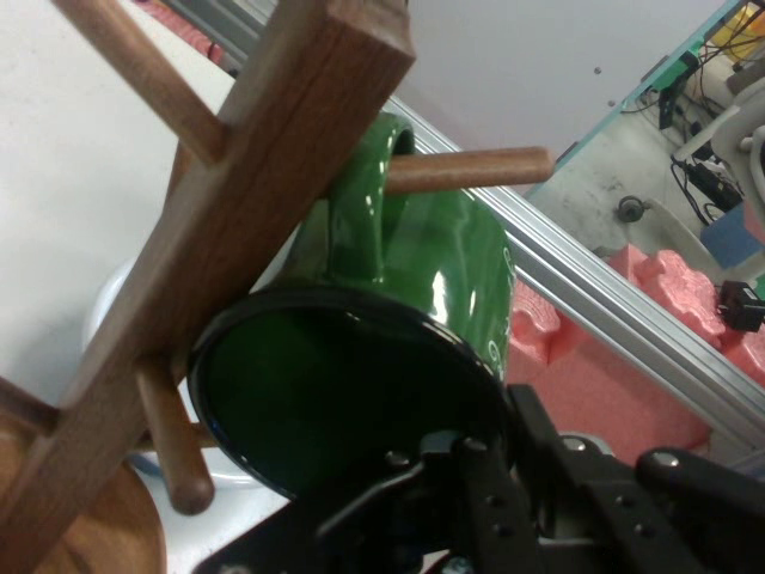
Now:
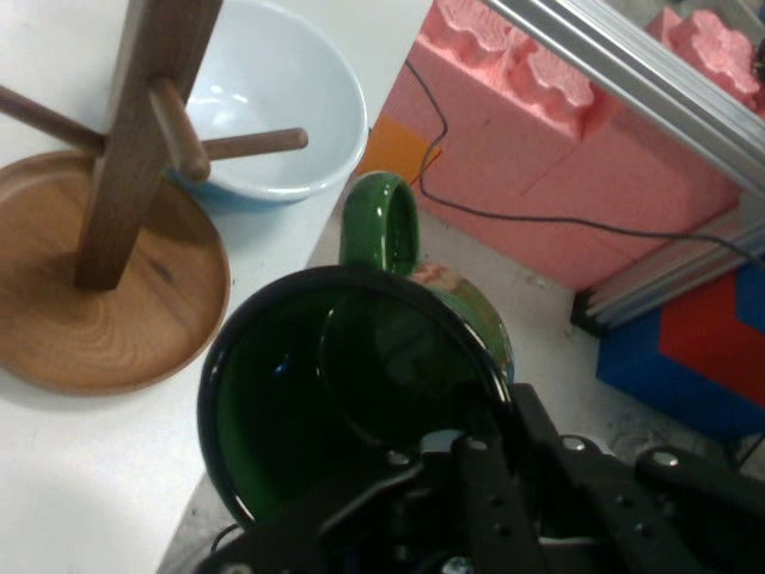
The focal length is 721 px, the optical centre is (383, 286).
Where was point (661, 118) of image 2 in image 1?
[632, 355]
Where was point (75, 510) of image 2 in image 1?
out of view
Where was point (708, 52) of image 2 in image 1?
[674, 291]
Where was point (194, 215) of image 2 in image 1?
[132, 491]
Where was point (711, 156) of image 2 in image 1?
[682, 394]
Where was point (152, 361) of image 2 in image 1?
out of view
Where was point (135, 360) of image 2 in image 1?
out of view
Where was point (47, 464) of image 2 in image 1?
out of view
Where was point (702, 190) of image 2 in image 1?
[670, 424]
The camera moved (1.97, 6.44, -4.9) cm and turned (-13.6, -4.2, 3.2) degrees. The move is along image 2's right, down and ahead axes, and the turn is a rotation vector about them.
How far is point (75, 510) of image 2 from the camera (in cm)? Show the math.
Match in image 1: out of view, so can't triangulate
Estimated depth ≈ 37.1 cm
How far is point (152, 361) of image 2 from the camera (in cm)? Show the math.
Match in image 1: out of view, so can't triangulate
Estimated depth ≈ 41.0 cm
